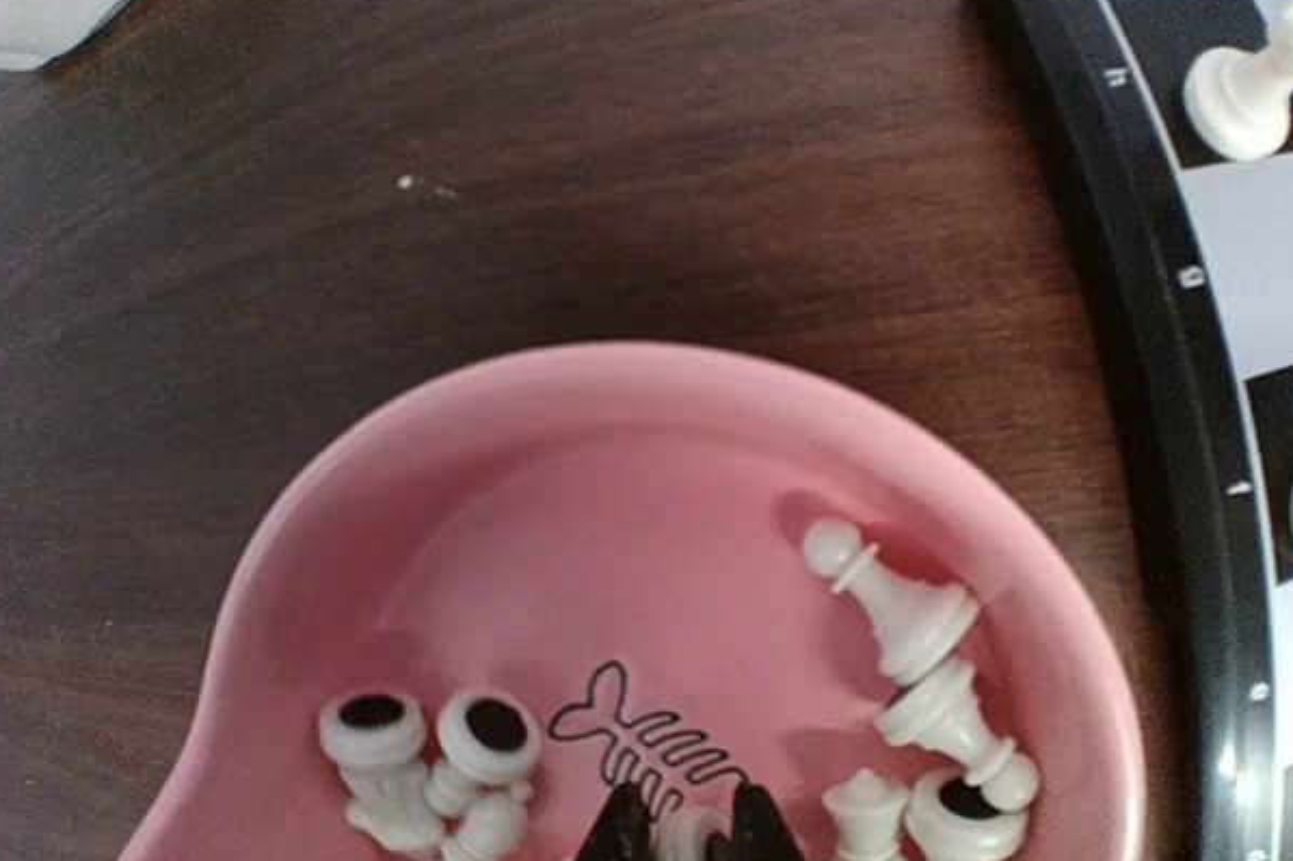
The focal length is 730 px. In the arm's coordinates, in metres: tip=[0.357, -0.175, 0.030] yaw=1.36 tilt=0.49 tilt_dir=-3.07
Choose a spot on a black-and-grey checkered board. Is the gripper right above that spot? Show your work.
Black-and-grey checkered board: pixel (1274, 221)
Spot straight below the gripper: (693, 815)
Error right in the image ≈ 0.089 m
Error up in the image ≈ 0.086 m
Image right, in the arm's axes = (cos(yaw), sin(yaw)) = (cos(1.36), sin(1.36)) = (0.209, 0.978)
Image up, in the arm's axes = (-sin(yaw), cos(yaw)) = (-0.978, 0.209)
Move = error right × image right + error up × image up = 0.089 × (0.209, 0.978) + 0.086 × (-0.978, 0.209) = (-0.066, 0.105) m
New position = tip + move = (0.357, -0.175) + (-0.066, 0.105) = (0.291, -0.070) m
Distance to move = √((-0.066)² + 0.105²) = 0.124 m
Lined up (within 0.02 m)? 0.124 ≥ 0.02, so no
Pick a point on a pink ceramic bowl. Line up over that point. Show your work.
Pink ceramic bowl: pixel (558, 520)
Spot straight below the gripper: (693, 815)
Error right in the image ≈ -0.022 m
Error up in the image ≈ 0.041 m
Image right, in the arm's axes = (cos(yaw), sin(yaw)) = (cos(1.36), sin(1.36)) = (0.209, 0.978)
Image up, in the arm's axes = (-sin(yaw), cos(yaw)) = (-0.978, 0.209)
Move = error right × image right + error up × image up = -0.022 × (0.209, 0.978) + 0.041 × (-0.978, 0.209) = (-0.045, -0.013) m
New position = tip + move = (0.357, -0.175) + (-0.045, -0.013) = (0.312, -0.188) m
Distance to move = √((-0.045)² + (-0.013)²) = 0.047 m
Already lined up (within 0.02 m)? 0.047 ≥ 0.02, so no
